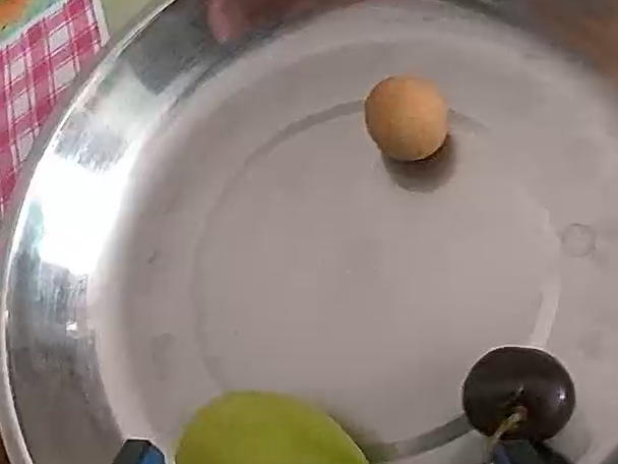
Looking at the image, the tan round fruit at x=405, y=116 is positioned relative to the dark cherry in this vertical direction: up.
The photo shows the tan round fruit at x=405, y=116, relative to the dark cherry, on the left.
